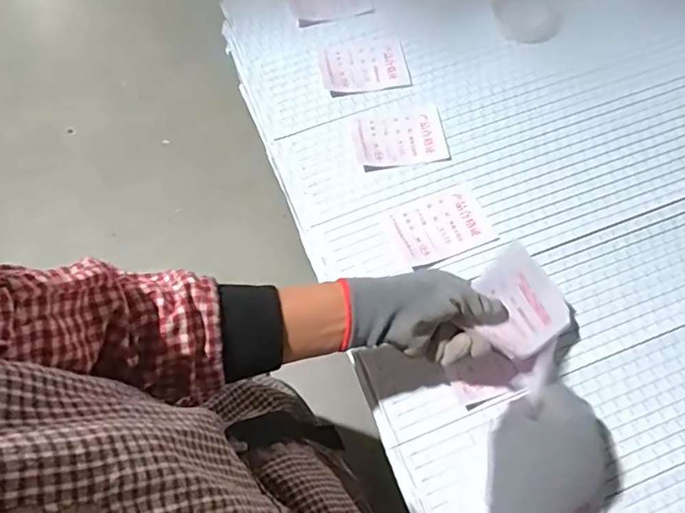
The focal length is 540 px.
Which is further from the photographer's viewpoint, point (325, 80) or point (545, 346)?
point (325, 80)

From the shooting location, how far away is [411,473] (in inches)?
19.44

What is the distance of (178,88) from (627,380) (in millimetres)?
1686

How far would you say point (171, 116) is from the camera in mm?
1800

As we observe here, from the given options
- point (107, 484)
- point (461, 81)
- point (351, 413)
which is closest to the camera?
point (107, 484)

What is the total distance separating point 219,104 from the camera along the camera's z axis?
72.35 inches

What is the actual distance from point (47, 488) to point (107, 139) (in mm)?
1743

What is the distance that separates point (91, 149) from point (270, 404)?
58.66 inches

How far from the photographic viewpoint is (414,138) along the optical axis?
625 millimetres

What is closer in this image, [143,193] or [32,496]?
[32,496]

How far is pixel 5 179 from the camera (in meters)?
1.726

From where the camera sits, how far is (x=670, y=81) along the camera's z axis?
0.642 m

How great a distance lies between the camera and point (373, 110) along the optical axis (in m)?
0.641

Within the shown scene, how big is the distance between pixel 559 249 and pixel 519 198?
7.1cm

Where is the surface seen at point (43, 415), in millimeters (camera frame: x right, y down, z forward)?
(-124, 66, 231)

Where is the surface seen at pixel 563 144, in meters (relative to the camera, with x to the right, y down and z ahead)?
(0.254, -0.129, 0.615)

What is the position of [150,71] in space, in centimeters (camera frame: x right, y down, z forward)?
(-63.9, -61.9, 183.8)

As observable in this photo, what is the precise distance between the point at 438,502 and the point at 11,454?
383 millimetres

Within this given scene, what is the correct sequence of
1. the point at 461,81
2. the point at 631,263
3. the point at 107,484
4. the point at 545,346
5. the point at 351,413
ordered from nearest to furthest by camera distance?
the point at 107,484, the point at 545,346, the point at 631,263, the point at 461,81, the point at 351,413

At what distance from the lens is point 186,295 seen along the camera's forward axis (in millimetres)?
384

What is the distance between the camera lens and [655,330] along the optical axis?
52.9 centimetres

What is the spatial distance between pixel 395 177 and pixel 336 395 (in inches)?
24.43

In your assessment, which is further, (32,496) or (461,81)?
(461,81)
